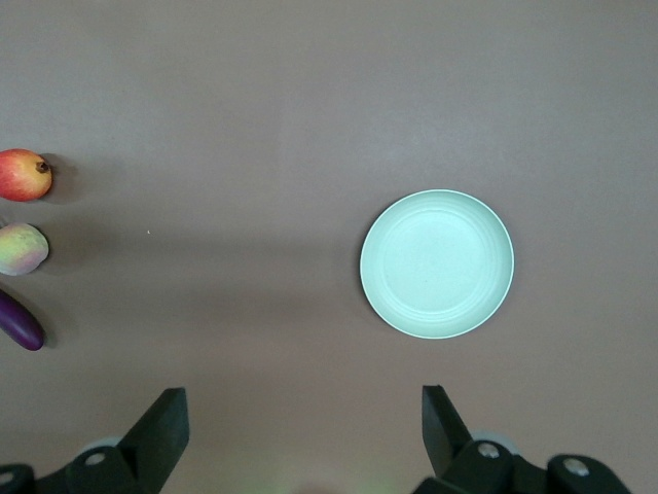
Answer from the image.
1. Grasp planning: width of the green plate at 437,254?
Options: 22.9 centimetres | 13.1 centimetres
22.9 centimetres
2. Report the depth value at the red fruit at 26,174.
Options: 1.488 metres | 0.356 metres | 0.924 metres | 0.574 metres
0.574 metres
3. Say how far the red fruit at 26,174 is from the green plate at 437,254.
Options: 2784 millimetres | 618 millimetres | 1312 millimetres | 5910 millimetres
618 millimetres
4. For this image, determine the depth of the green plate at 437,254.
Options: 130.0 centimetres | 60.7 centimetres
60.7 centimetres
